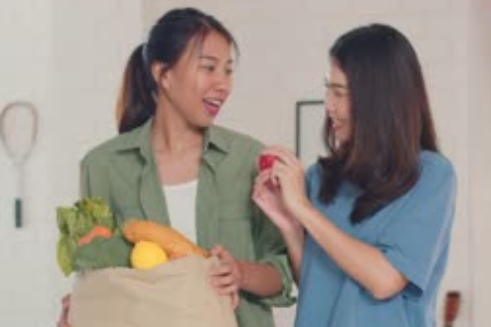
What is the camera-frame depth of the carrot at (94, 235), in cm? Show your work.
Edges: (77, 241), (112, 230)
Actual size across the view ≈ 4.7 cm
Apparent size = √((112 - 77)² + (241 - 230)²) = 37 px
Focal length ≈ 1290 px
Depth = focal length × actual size / apparent size = 1290 × 4.7 / 37 = 163.9 cm
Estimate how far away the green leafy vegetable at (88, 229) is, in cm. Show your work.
Edges: (76, 200), (76, 271)
Actual size across the view ≈ 9.3 cm
Apparent size = 271 - 200 = 71 px
Depth = focal length × actual size / apparent size = 1290 × 9.3 / 71 = 169.0 cm
